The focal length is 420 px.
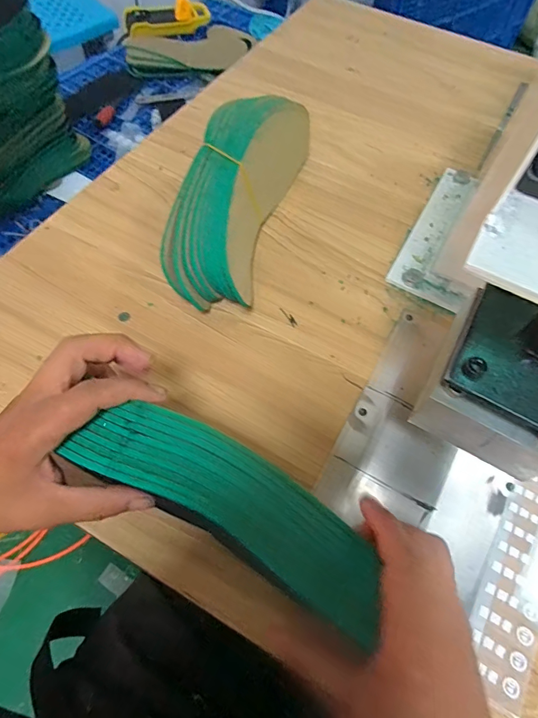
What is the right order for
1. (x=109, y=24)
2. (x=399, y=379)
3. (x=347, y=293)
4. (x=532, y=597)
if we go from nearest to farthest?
(x=532, y=597) < (x=399, y=379) < (x=347, y=293) < (x=109, y=24)

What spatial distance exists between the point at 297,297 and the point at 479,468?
0.715 ft

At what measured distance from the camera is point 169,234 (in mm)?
369

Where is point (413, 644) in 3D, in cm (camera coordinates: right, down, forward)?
(7.1, 14.1, 20.8)

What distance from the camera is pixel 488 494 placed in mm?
331

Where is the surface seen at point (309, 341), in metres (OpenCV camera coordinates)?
(0.038, -0.016, 0.393)

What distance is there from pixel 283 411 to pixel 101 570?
88.8 centimetres

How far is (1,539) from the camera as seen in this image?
102.0 cm

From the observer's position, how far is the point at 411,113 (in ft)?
1.873

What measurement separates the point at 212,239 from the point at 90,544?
36.97 inches

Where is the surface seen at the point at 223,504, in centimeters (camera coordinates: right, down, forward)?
(-2.6, 8.5, 24.6)

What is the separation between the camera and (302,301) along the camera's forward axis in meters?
0.413

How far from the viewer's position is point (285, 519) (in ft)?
0.810

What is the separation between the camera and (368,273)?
43.8 cm

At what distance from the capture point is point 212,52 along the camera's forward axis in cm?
106.2

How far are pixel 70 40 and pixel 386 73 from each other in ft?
3.194

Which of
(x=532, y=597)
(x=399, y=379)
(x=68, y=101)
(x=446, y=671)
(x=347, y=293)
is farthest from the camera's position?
(x=68, y=101)

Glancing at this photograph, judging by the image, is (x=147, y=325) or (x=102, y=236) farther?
(x=102, y=236)

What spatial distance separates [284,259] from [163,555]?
0.955ft

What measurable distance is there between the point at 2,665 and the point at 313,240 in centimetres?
110.9

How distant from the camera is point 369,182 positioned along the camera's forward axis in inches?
19.93

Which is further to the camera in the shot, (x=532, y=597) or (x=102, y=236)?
(x=102, y=236)

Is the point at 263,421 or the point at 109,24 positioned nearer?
the point at 263,421
